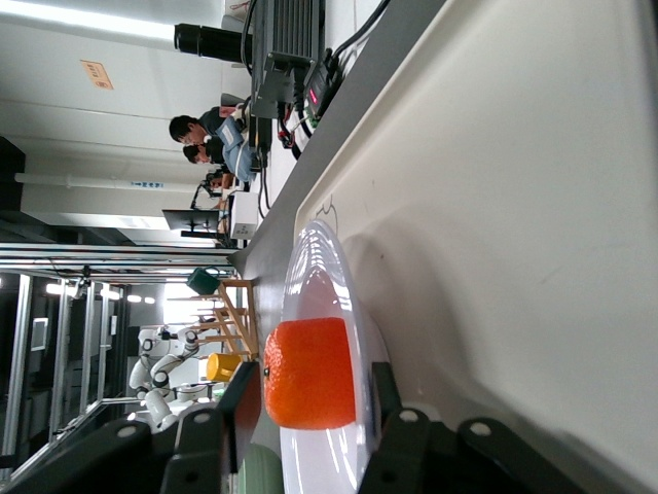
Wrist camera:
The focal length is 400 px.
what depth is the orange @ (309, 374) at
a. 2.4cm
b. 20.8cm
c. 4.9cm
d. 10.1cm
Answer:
b.
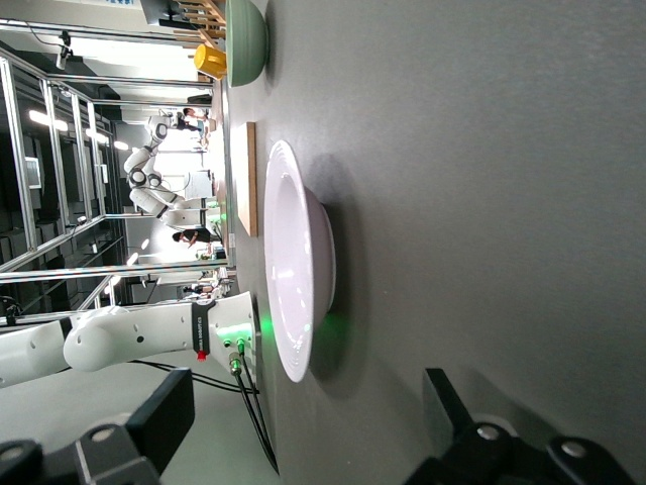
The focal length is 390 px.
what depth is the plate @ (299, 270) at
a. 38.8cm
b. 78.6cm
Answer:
a.
